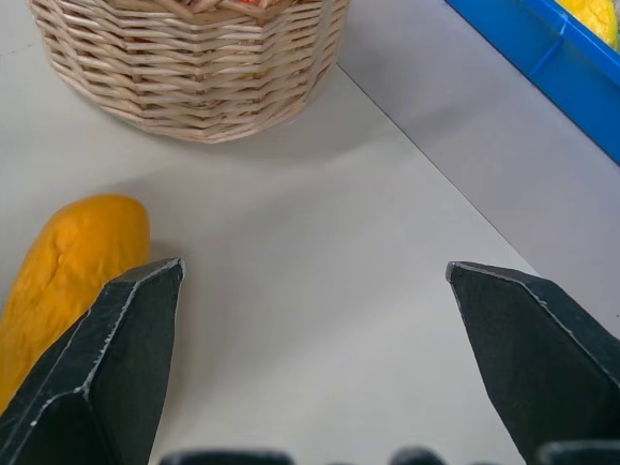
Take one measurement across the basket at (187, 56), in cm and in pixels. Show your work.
Real size ≈ 16.6 cm
Edge pixels: (49, 56), (333, 56)
Apparent size = 333 − 49 = 284 px
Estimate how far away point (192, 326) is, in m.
0.206
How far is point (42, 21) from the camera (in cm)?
22.4
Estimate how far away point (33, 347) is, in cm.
14.5
